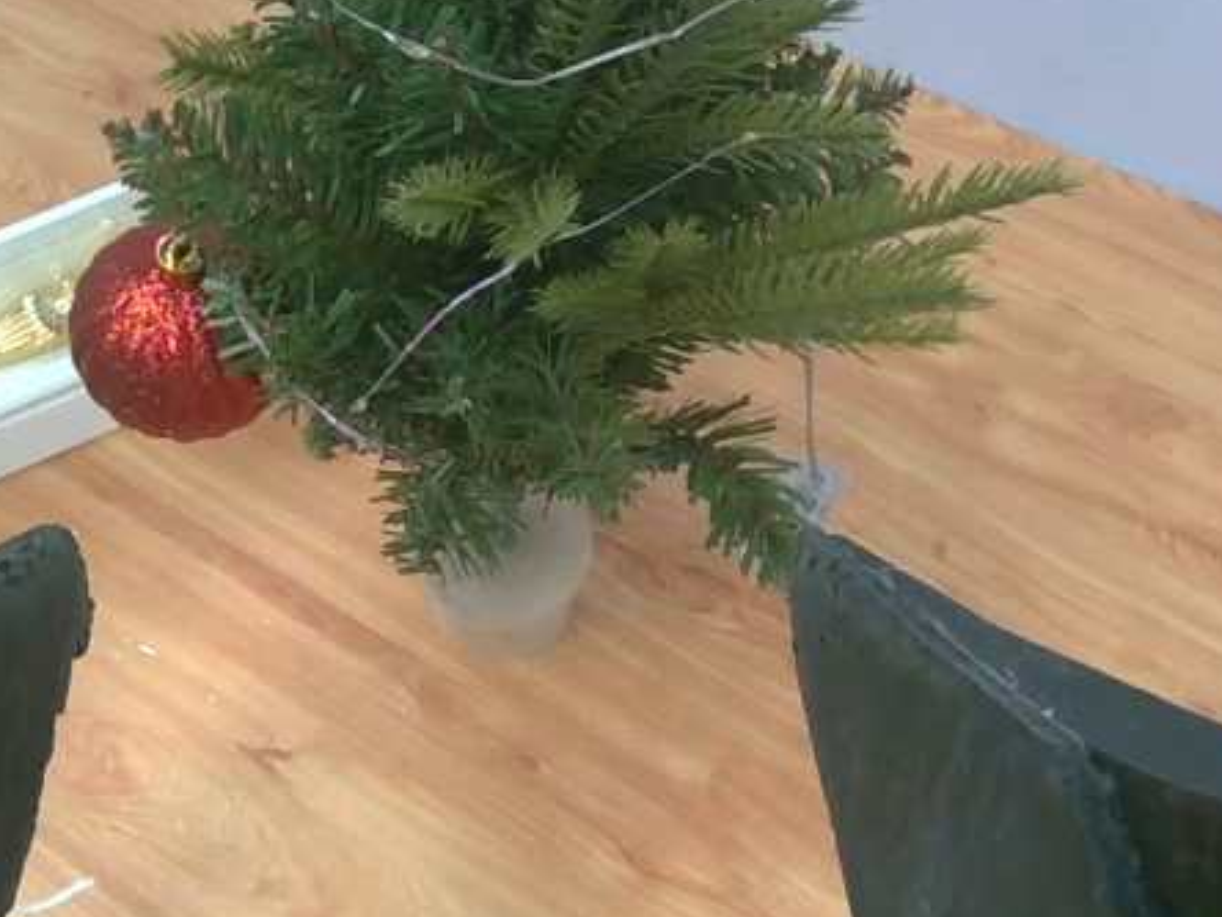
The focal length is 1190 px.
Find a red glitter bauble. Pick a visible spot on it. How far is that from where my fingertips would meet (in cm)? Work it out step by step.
Where the fingertips would meet: pixel (430, 558), depth ≈ 14.9 cm
Red glitter bauble: pixel (144, 345), depth ≈ 28.3 cm
Ahead = object depth - fingertip depth = 28.3 - 14.9 = 13.4 cm
Right of the fingertips ≈ -7.4 cm
Down from the fingertips ≈ -3.5 cm
Straight-line distance = √(ahead² + right² + down²) = √(13.4² + (-7.4)² + (-3.5)²) = 15.7 cm
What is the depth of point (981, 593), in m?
0.53
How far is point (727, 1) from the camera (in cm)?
18.6
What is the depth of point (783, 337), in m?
0.26
